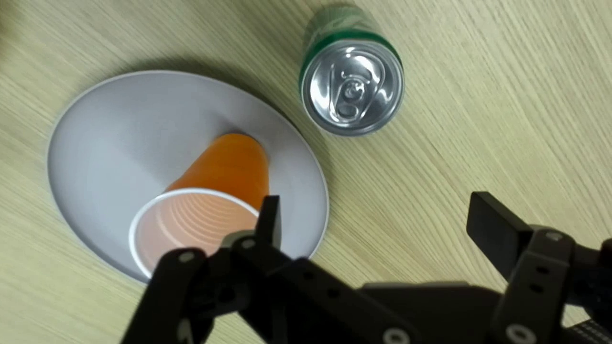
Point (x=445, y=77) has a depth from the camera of 28 cm.
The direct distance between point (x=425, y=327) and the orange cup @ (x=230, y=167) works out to 18 cm.
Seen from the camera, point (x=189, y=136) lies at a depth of 31 cm.
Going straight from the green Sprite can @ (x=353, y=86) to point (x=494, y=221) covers 9 cm.
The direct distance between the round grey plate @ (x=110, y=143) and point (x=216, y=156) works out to 13 cm.
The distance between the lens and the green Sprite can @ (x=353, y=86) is 18 cm.
